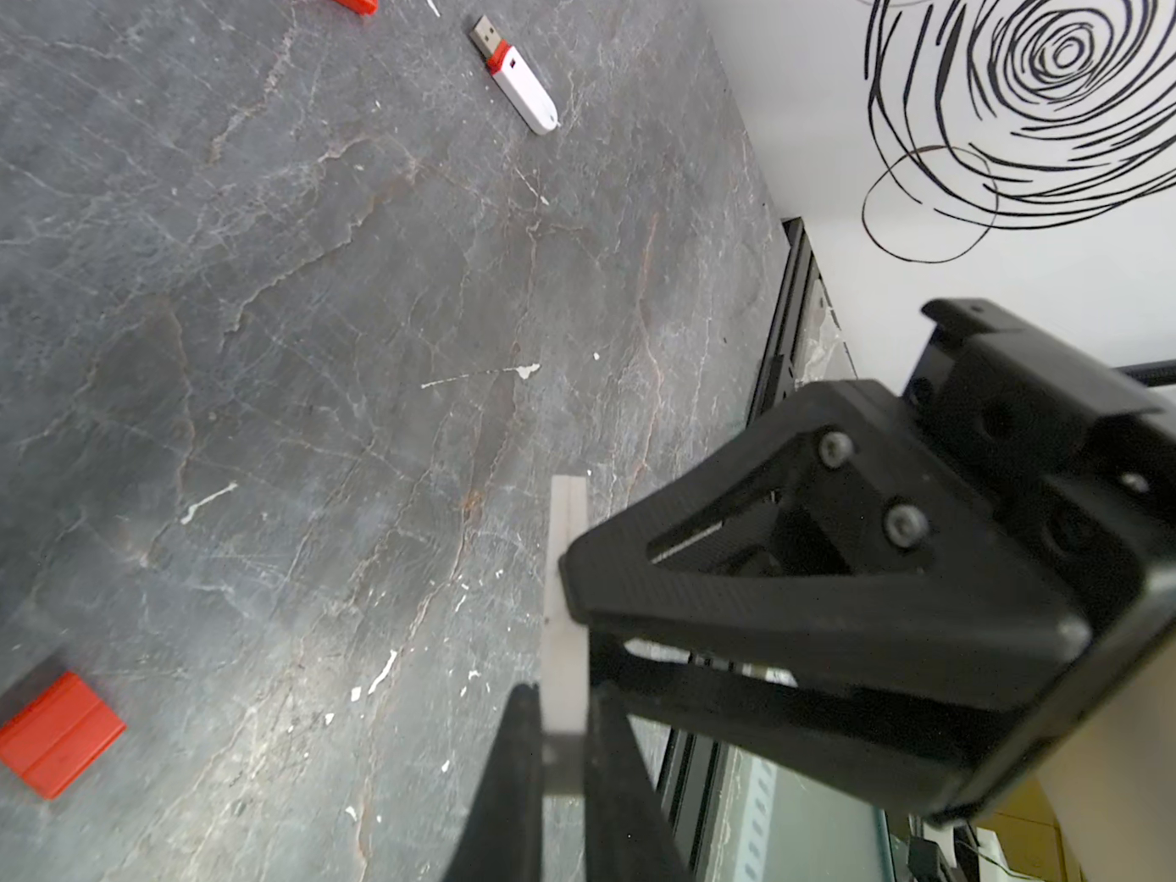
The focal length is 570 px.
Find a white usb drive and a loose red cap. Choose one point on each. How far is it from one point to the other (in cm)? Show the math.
White usb drive: at (567, 658), depth ≈ 9.4 cm
Loose red cap: at (58, 733), depth ≈ 11.7 cm
Gap in the image plane ≈ 10.7 cm
Depth gap = 11.7 - 9.4 = 2.3 cm
Straight-line distance = √(gap in the image plane² + depth gap²) = √(10.7² + 2.3²) = 10.9 cm
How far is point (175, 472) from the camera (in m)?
0.146
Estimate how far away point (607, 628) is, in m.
0.098
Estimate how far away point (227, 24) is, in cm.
17.3
